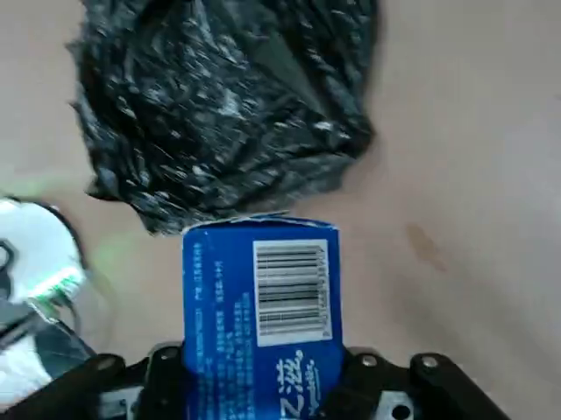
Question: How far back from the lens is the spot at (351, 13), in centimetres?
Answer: ~29.7 centimetres

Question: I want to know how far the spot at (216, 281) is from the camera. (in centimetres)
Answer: ~9.7 centimetres

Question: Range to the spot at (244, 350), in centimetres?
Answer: ~9.7 centimetres

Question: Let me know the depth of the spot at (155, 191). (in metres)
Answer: ~0.444 metres

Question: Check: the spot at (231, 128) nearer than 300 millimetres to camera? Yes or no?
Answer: No

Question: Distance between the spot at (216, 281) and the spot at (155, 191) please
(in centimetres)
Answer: ~38.0 centimetres

